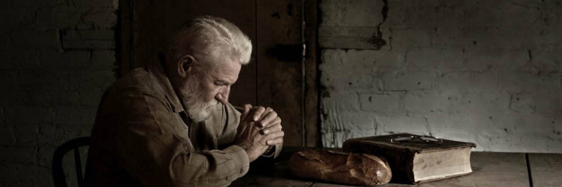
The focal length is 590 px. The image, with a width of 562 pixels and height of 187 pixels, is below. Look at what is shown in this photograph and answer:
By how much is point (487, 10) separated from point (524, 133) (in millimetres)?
675

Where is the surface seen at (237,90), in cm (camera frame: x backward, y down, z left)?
(-332, -1, 24)

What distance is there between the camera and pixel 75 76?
3445mm

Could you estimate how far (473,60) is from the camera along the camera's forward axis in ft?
10.1

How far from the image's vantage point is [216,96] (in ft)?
6.09

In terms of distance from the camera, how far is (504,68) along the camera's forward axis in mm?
3043

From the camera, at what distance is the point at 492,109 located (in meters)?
3.09

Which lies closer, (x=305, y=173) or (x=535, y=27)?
(x=305, y=173)

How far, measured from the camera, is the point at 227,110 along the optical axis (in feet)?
7.06

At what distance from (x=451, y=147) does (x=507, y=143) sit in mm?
1479

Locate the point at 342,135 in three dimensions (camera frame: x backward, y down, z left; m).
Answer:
(-3.25, 0.23, -0.34)

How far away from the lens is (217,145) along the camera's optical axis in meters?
2.03

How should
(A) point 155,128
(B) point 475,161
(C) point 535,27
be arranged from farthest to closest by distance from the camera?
1. (C) point 535,27
2. (B) point 475,161
3. (A) point 155,128

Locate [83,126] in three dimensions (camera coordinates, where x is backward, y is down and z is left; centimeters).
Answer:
(-345, 19, 116)

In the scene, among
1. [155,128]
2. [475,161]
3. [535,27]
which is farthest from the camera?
[535,27]

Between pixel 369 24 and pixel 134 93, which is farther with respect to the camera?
pixel 369 24

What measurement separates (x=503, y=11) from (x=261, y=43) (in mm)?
1291

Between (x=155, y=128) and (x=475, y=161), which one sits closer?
(x=155, y=128)

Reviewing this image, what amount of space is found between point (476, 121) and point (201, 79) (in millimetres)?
1862

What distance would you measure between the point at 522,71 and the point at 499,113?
25cm

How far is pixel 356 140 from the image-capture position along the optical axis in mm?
1920

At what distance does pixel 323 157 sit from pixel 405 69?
152 centimetres

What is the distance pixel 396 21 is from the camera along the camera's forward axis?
3.12m
